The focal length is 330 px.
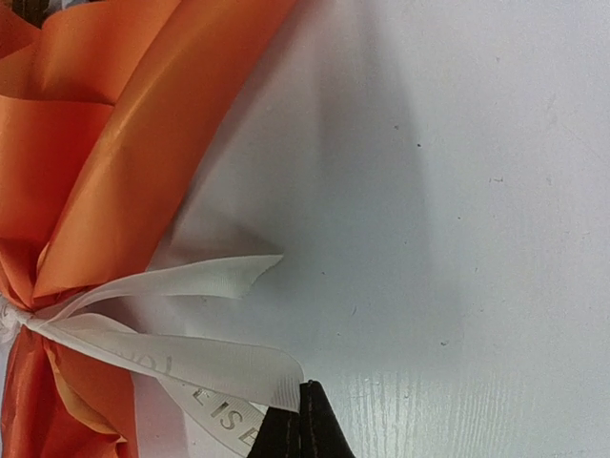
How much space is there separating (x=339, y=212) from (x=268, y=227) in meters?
0.035

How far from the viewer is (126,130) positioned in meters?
0.113

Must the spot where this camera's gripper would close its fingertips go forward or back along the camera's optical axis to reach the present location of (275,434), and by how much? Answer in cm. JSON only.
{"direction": "back", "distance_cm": 2.9}

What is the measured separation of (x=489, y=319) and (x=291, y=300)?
0.306ft

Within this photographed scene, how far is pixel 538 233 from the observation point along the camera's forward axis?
12.4 cm

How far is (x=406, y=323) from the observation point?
0.453ft

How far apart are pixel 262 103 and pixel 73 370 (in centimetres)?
16.9

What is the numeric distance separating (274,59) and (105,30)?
4.29 inches

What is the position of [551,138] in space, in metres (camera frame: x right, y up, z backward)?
(0.124, 0.044, -0.123)

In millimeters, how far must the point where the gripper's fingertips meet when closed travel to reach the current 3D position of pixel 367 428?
72

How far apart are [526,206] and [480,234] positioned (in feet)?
0.090

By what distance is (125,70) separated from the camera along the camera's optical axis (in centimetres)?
15.6

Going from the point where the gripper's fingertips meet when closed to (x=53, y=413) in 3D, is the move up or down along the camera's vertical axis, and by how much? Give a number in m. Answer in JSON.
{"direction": "down", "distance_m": 0.051}

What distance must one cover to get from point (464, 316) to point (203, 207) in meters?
0.137

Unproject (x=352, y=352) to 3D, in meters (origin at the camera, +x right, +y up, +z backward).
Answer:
(0.025, -0.057, -0.143)

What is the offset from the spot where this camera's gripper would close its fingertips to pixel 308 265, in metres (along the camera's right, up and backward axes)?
(0.002, 0.035, -0.056)

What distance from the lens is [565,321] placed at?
11.8cm

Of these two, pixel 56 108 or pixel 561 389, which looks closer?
pixel 561 389

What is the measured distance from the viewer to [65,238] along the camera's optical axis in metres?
0.117

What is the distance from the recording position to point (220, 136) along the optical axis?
164mm

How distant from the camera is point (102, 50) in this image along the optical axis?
0.504 ft

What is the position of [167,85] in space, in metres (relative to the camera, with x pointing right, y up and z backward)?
(-0.052, 0.057, -0.115)

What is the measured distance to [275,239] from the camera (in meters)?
0.154
